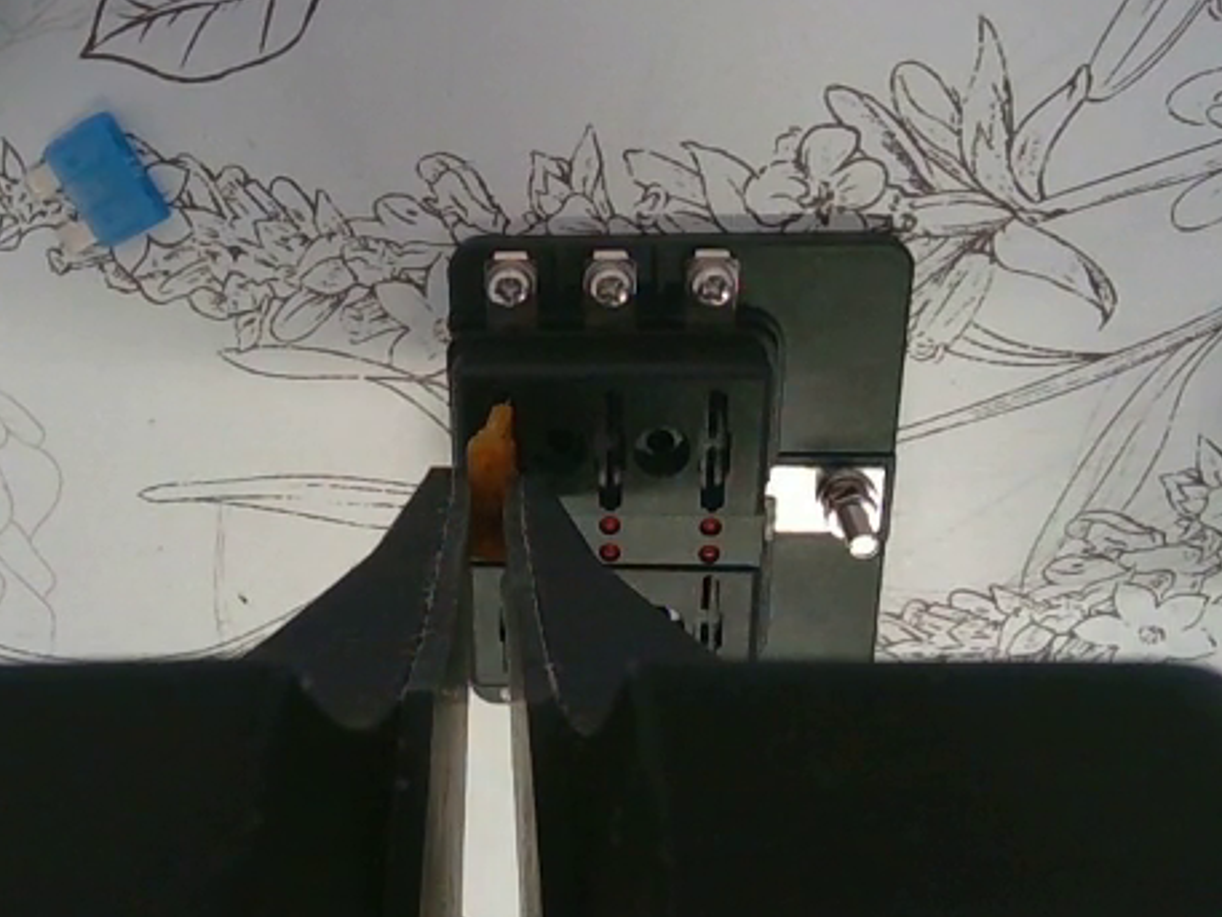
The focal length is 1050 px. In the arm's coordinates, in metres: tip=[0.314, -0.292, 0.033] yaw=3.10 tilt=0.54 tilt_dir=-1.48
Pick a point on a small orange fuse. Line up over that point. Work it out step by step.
Small orange fuse: at (496, 453)
Going straight down, the gripper lands at: (464, 467)
Offset right in the image: about 0.006 m
Offset up in the image: about 0.006 m
Image right, in the arm's axes = (cos(yaw), sin(yaw)) = (cos(3.10), sin(3.10)) = (-0.999, 0.042)
Image up, in the arm's axes = (-sin(yaw), cos(yaw)) = (-0.042, -0.999)
Move = offset right * image right + offset up * image up = 0.006 * (-0.999, 0.042) + 0.006 * (-0.042, -0.999) = (-0.006, -0.006) m
Goal = tip + move = (0.314, -0.292) + (-0.006, -0.006) = (0.308, -0.298) m
Distance to move = sqrt((-0.006)^2 + (-0.006)^2) = 0.008 m
Already lined up (within 0.02 m)? 0.008 < 0.02, so yes
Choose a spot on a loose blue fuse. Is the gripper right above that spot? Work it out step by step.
Loose blue fuse: at (105, 177)
Going straight down, the gripper lands at: (464, 467)
Offset right in the image: about -0.059 m
Offset up in the image: about 0.040 m
Image right, in the arm's axes = (cos(yaw), sin(yaw)) = (cos(3.10), sin(3.10)) = (-0.999, 0.042)
Image up, in the arm's axes = (-sin(yaw), cos(yaw)) = (-0.042, -0.999)
Move = offset right * image right + offset up * image up = -0.059 * (-0.999, 0.042) + 0.040 * (-0.042, -0.999) = (0.057, -0.042) m
Goal = tip + move = (0.314, -0.292) + (0.057, -0.042) = (0.371, -0.334) m
Distance to move = sqrt(0.057^2 + (-0.042)^2) = 0.071 m
Lined up (within 0.02 m)? 0.071 >= 0.02, so no
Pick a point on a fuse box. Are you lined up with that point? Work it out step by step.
Fuse box: at (675, 423)
Going straight down, the gripper lands at: (464, 467)
Offset right in the image: about 0.032 m
Offset up in the image: about 0.008 m
Image right, in the arm's axes = (cos(yaw), sin(yaw)) = (cos(3.10), sin(3.10)) = (-0.999, 0.042)
Image up, in the arm's axes = (-sin(yaw), cos(yaw)) = (-0.042, -0.999)
Move = offset right * image right + offset up * image up = 0.032 * (-0.999, 0.042) + 0.008 * (-0.042, -0.999) = (-0.032, -0.007) m
Goal = tip + move = (0.314, -0.292) + (-0.032, -0.007) = (0.282, -0.299) m
Distance to move = sqrt((-0.032)^2 + (-0.007)^2) = 0.033 m
Lined up (within 0.02 m)? 0.033 >= 0.02, so no
